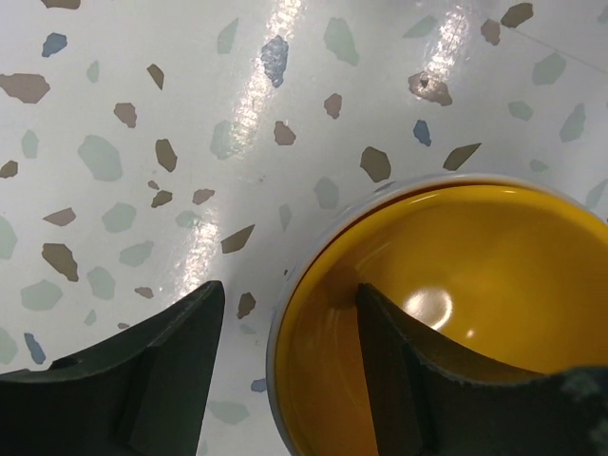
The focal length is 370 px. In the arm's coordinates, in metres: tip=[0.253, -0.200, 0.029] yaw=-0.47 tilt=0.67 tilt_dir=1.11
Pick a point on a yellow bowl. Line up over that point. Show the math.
Yellow bowl: at (499, 266)
Going straight down, the gripper lands at: (289, 292)
Error right in the picture ≈ 0.078 m
Error up in the picture ≈ 0.014 m
Picture right, in the arm's axes = (cos(yaw), sin(yaw)) = (cos(-0.47), sin(-0.47)) = (0.892, -0.453)
Picture up, in the arm's axes = (-sin(yaw), cos(yaw)) = (0.453, 0.892)
Move = error right · picture right + error up · picture up = 0.078 · (0.892, -0.453) + 0.014 · (0.453, 0.892) = (0.076, -0.023) m
Target = tip + move = (0.253, -0.200) + (0.076, -0.023) = (0.329, -0.223) m
Distance to move = √(0.076² + (-0.023)²) = 0.079 m
Lined up to begin with (within 0.02 m)? 0.079 ≥ 0.02, so no
